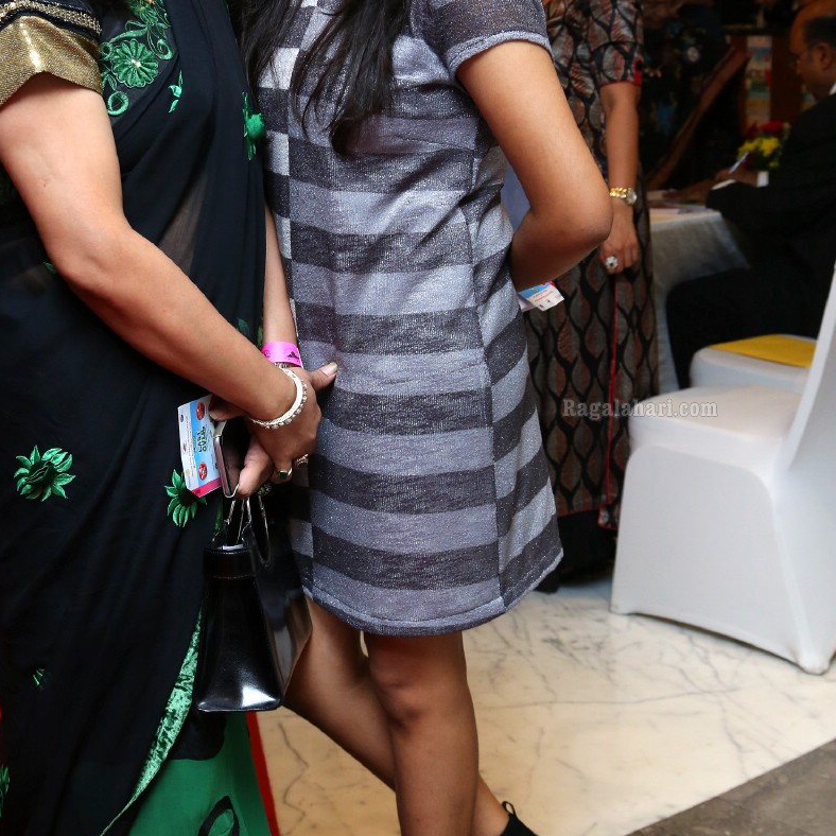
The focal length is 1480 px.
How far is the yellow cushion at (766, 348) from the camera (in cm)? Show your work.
Opposite edges: (718, 345), (812, 359)
Physical size ~ 22.4 cm
Size in the image = sqrt((812 - 718)**2 + (359 - 345)**2) = 95 px
Depth = focal length * physical size / size in the image = 1480 * 22.4 / 95 = 349.0 cm
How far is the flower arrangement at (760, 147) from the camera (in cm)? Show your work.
Opposite edges: (772, 122), (752, 171)
Physical size ~ 14.9 cm
Size in the image = sqrt((772 - 752)**2 + (171 - 122)**2) = 53 px
Depth = focal length * physical size / size in the image = 1480 * 14.9 / 53 = 416.1 cm
